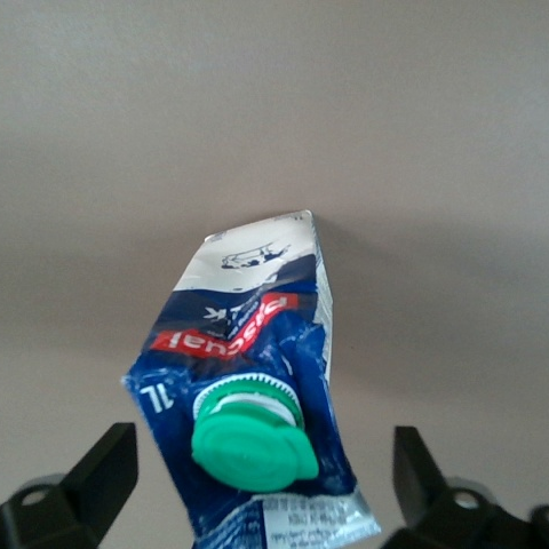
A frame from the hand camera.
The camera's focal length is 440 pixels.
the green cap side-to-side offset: 2 mm left
